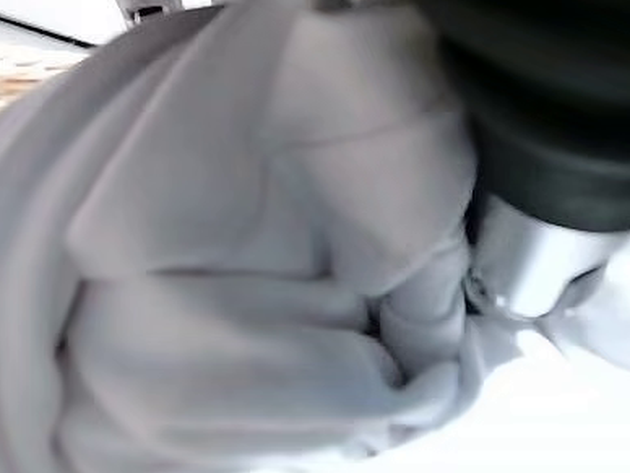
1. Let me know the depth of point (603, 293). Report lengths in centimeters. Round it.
11
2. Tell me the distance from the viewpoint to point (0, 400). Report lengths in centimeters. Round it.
8
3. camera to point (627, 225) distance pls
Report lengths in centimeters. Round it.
7
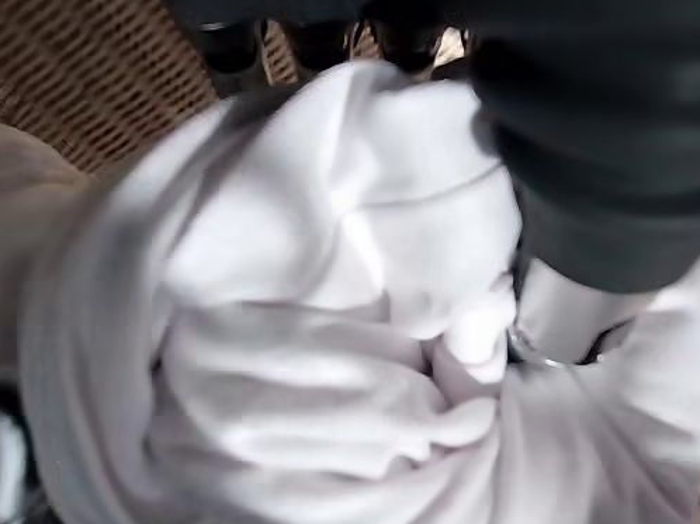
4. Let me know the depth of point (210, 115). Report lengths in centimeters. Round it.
7
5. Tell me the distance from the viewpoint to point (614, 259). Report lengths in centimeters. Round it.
8
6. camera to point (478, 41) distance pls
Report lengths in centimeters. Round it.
7
